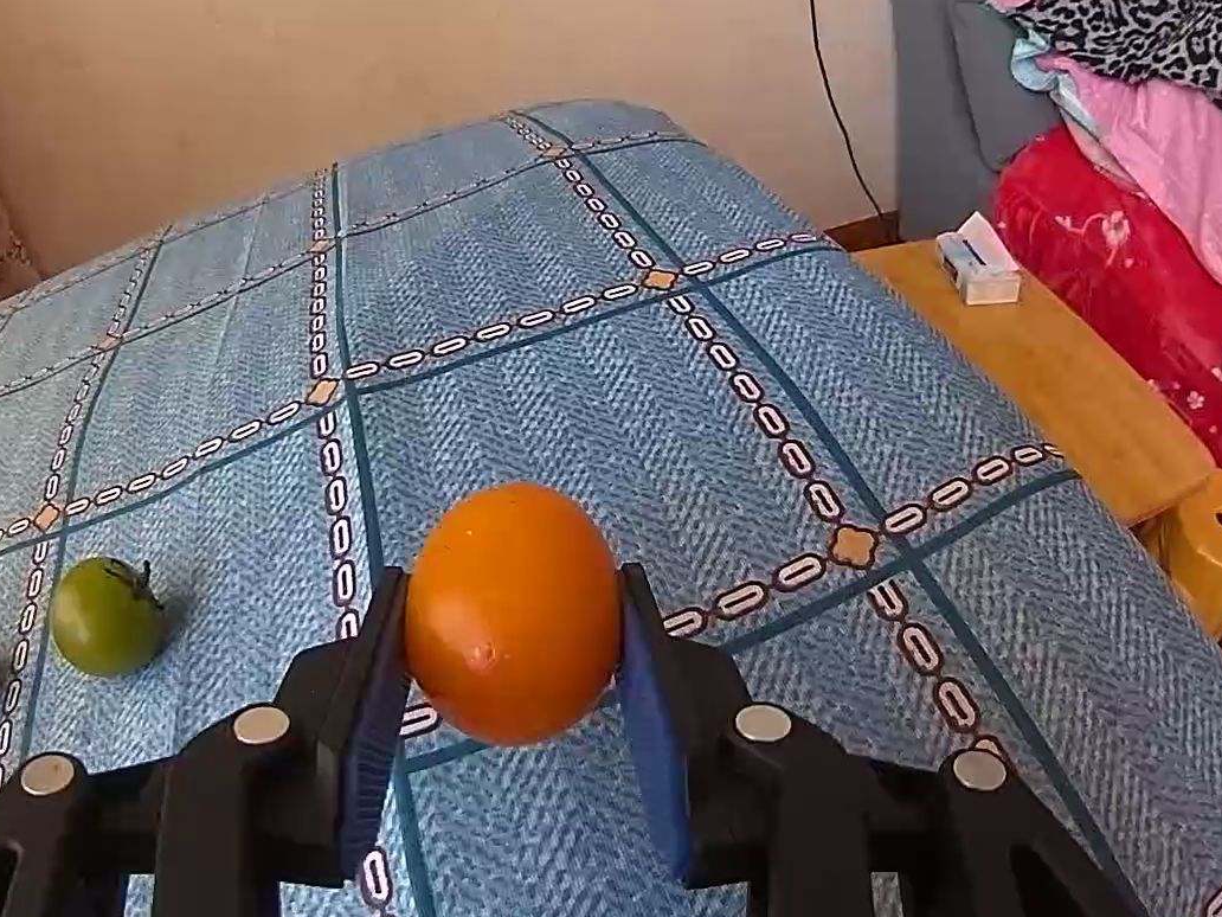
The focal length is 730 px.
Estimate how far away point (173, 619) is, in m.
0.196
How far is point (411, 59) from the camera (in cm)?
109.6
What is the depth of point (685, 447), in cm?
20.0
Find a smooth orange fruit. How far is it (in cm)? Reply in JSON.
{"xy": [515, 615], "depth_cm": 10.1}
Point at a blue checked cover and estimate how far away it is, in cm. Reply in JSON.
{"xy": [252, 402], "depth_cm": 26.2}
